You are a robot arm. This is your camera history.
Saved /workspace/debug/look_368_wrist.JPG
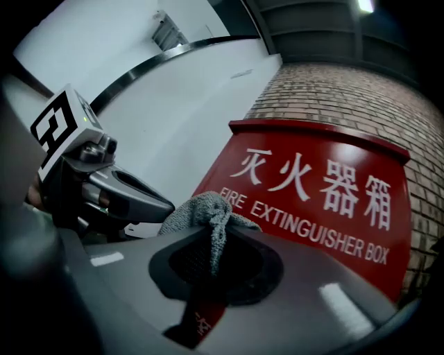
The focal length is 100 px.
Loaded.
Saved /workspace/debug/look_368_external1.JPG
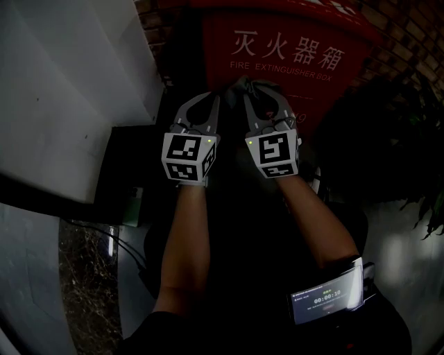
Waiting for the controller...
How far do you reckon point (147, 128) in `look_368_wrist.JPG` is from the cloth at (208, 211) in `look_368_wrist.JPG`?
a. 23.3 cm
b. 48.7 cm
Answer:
b
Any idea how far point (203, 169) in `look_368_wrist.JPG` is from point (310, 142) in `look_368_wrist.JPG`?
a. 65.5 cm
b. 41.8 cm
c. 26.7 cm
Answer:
b
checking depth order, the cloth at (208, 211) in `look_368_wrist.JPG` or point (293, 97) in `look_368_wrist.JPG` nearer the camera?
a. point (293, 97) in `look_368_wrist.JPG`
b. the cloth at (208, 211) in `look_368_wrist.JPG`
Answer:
b
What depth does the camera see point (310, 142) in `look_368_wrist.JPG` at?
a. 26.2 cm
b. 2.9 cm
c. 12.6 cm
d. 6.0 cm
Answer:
c
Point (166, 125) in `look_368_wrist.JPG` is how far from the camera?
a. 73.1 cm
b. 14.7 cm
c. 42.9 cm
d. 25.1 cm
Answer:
c
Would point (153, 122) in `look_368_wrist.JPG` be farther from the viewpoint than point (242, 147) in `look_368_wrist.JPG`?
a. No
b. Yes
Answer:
b
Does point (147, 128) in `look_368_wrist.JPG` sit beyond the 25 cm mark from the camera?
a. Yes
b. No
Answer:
a
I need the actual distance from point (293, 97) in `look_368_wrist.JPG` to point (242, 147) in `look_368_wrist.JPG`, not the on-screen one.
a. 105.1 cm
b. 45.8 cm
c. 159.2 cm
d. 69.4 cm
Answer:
d
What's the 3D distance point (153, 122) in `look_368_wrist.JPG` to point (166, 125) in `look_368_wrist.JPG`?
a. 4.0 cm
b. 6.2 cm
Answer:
b
